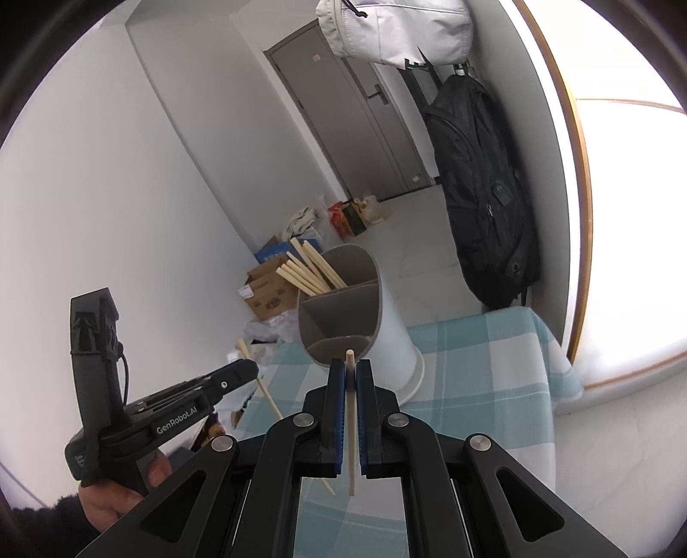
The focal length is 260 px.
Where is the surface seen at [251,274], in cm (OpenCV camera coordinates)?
(-55.2, -13.3, 137.8)

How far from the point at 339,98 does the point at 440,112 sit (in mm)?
2248

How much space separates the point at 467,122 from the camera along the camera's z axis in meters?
0.319

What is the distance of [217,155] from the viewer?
1.319m

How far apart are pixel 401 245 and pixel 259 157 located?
3.960 feet

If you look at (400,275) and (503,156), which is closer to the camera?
(503,156)

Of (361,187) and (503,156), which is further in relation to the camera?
(361,187)

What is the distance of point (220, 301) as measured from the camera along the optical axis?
48.37 inches

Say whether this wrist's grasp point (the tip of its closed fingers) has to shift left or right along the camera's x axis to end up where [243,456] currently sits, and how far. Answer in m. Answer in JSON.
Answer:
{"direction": "left", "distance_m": 0.033}

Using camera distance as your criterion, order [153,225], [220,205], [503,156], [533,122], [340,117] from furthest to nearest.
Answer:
[340,117]
[220,205]
[153,225]
[503,156]
[533,122]

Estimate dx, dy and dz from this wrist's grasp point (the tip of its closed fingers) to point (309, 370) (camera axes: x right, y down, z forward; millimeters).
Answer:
(-74, 87, 311)

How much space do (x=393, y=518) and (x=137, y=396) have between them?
42.16 inches

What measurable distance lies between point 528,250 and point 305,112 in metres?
2.564

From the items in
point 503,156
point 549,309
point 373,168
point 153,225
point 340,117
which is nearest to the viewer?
point 503,156

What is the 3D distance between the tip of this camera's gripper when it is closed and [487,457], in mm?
82

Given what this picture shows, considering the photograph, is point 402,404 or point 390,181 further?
point 390,181

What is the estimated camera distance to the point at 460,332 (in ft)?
1.155

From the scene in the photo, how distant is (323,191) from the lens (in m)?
2.398

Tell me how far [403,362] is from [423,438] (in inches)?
8.89

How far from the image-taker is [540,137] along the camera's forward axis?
0.215 metres

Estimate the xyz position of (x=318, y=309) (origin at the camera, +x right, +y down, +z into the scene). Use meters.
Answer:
(-0.040, 0.013, 0.317)

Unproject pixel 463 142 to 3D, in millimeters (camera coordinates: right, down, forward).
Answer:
(172, -240, 329)

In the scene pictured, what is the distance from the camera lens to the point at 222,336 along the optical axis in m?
1.200

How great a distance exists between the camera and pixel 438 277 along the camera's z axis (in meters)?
1.194

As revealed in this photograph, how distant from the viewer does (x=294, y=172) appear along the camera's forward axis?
201.7 cm

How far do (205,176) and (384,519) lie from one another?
1.639 meters

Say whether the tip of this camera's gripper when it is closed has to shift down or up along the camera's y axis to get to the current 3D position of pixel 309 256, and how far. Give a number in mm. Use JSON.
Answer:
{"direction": "up", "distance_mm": 87}
